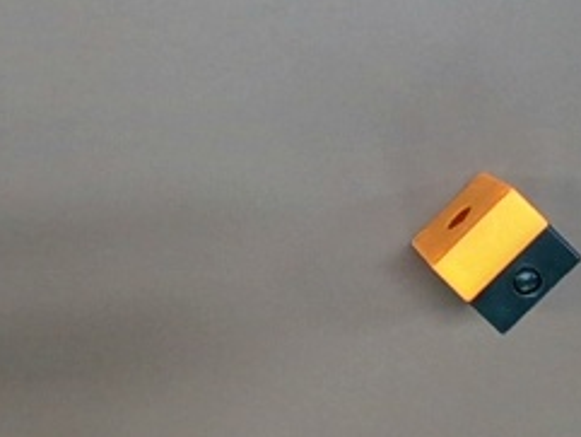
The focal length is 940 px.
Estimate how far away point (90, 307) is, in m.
0.671
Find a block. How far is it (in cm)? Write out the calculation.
Location: (493, 247)
Opposite edges: (449, 204), (541, 296)
Size in pixels = sqrt((541 - 449)^2 + (296 - 204)^2) = 130 px
Physical size: about 8.7 cm
Depth = focal length * physical size / size in pixels = 940 * 8.7 / 130 = 62.9 cm
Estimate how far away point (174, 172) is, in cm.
66.0
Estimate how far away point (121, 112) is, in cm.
65.6
